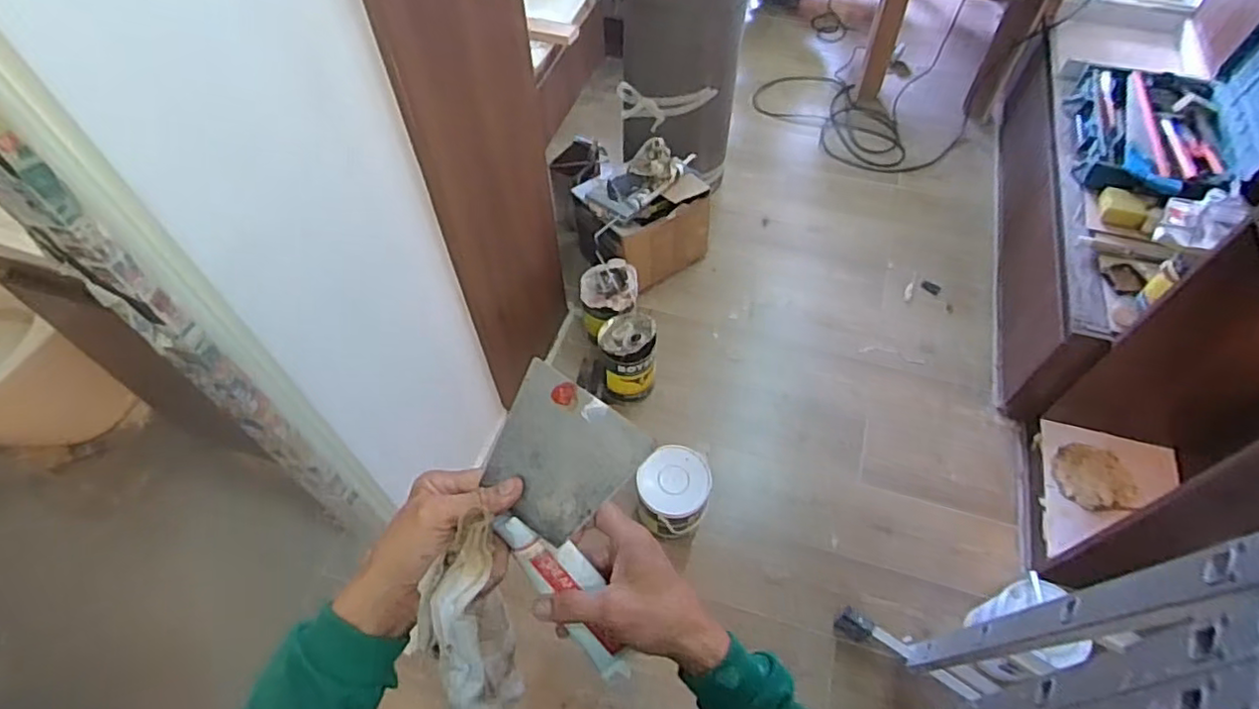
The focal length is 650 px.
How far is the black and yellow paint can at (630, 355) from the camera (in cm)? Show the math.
Edge pixels: (627, 312), (627, 401)
True size ≈ 24.4 cm
Apparent size = 401 − 312 = 89 px
Depth = focal length × true size ÷ apparent size = 650 × 24.4 ÷ 89 = 178.2 cm
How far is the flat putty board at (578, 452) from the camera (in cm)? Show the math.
Edge pixels: (514, 398), (632, 481)
True size ≈ 9.9 cm
Apparent size = √((632 − 514)² + (481 − 398)²) = 144 px
Depth = focal length × true size ÷ apparent size = 650 × 9.9 ÷ 144 = 44.7 cm
